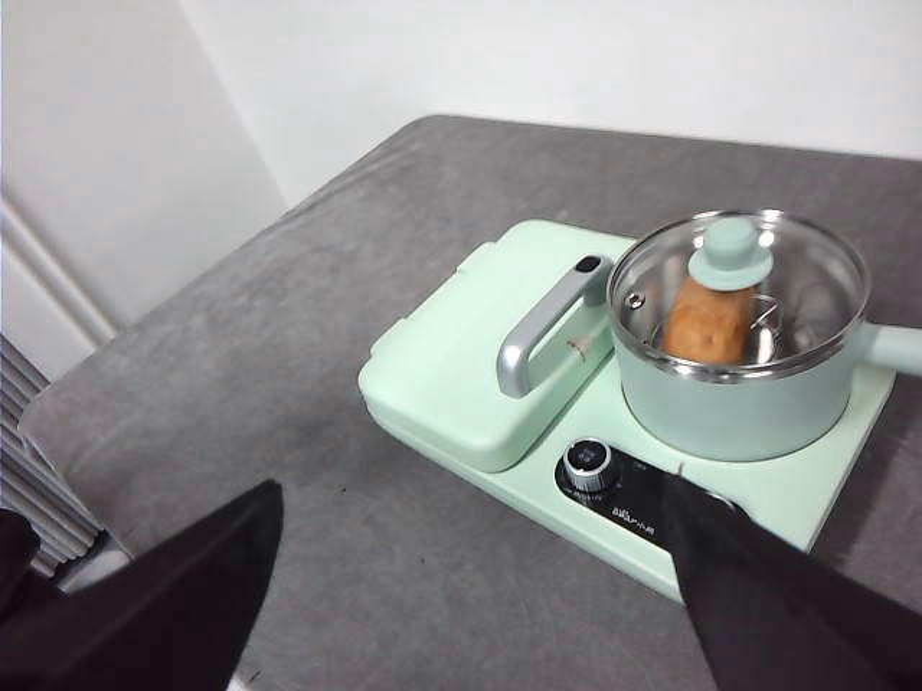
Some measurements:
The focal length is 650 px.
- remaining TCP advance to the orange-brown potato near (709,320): 28.8 cm
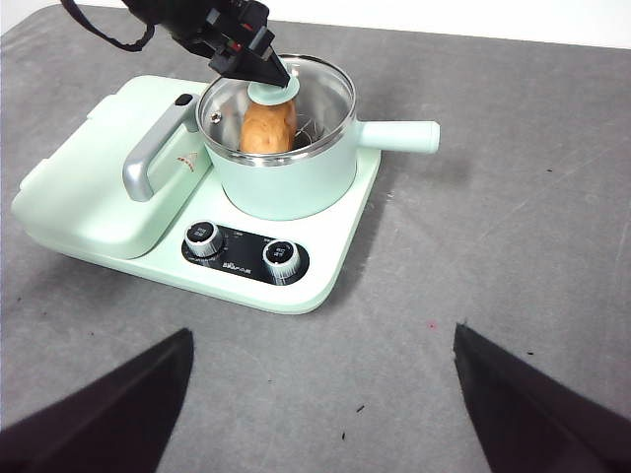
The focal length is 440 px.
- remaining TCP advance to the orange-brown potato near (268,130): 32.9 cm
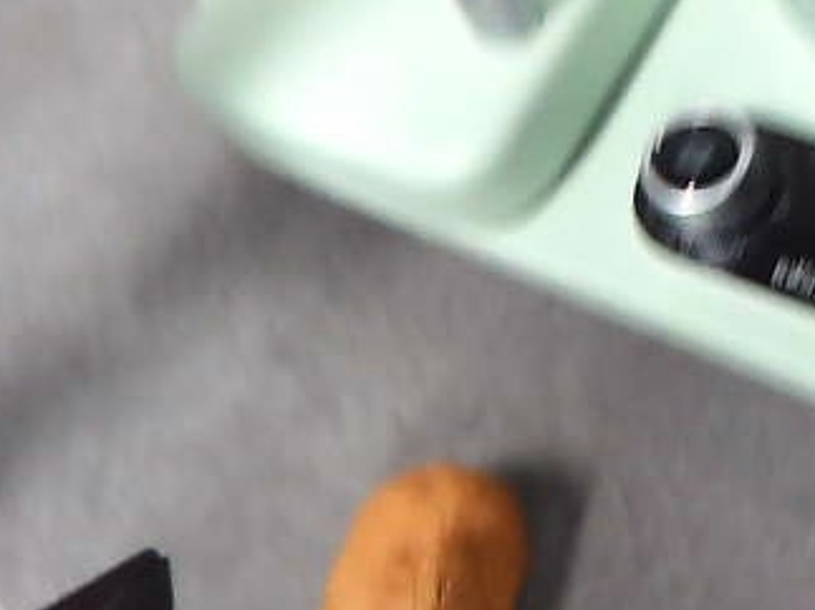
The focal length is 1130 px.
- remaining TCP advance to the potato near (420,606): 17.0 cm
